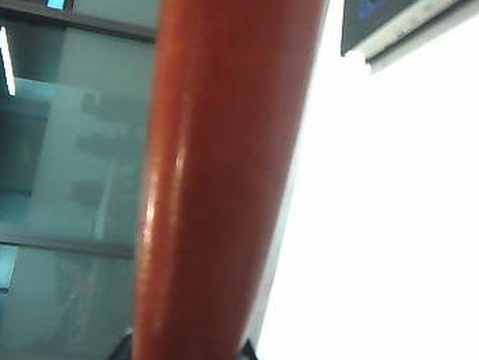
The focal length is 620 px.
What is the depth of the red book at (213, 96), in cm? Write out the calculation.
Actual size ≈ 1.8 cm
Edges: (154, 90), (303, 107)
Size in pixels = √((303 - 154)² + (107 - 90)²) = 150 px
Distance from the camera = focal length · actual size / size in pixels = 620 · 1.8 / 150 = 7.4 cm
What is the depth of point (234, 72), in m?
0.069
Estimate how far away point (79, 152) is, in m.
3.020
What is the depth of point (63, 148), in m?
3.023
